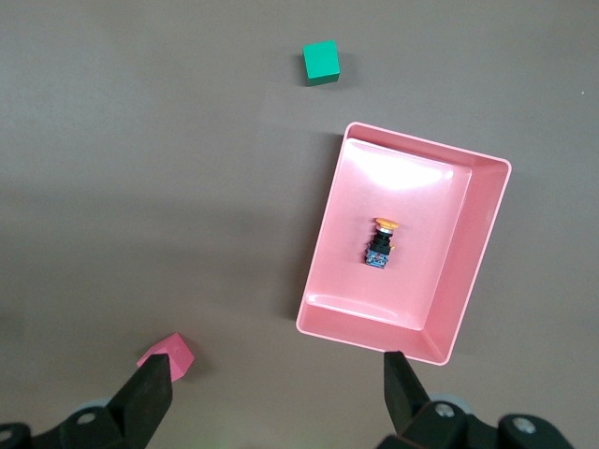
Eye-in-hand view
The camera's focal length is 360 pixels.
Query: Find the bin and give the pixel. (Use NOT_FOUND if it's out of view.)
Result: <474, 243>
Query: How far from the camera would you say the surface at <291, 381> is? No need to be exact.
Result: 667 millimeters
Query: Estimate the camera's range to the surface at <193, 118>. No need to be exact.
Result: 601 millimeters
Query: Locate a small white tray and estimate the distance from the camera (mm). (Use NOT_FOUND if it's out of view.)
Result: NOT_FOUND
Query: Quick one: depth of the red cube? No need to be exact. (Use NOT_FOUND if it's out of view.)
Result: 625 millimeters
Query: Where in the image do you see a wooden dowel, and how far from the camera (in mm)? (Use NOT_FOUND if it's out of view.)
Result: NOT_FOUND
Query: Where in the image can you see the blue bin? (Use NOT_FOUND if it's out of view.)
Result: NOT_FOUND
